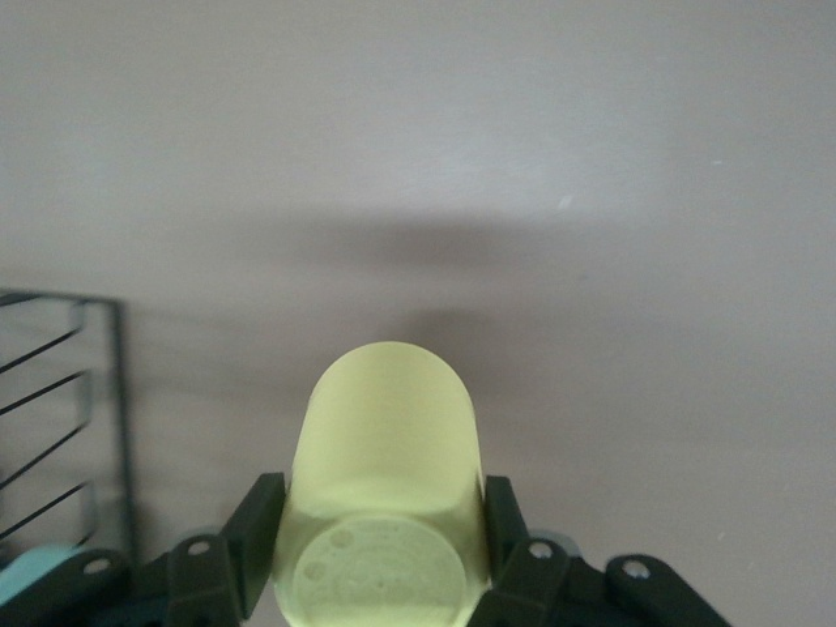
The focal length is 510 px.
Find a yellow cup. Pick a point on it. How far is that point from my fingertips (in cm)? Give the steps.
Where the fingertips would meet: pixel (388, 499), depth ≈ 16.4 cm
Yellow cup: pixel (382, 538), depth ≈ 12.2 cm
Forward = object depth − fingertip depth = 12.2 − 16.4 = -4.2 cm
Right of the fingertips ≈ 0.1 cm
Down from the fingertips ≈ -0.6 cm
Distance = √(forward² + right² + down²) = √((-4.2)² + 0.1² + (-0.6)²) = 4.2 cm
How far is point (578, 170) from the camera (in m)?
0.31
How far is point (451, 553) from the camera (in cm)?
12.4
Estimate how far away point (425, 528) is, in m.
0.12
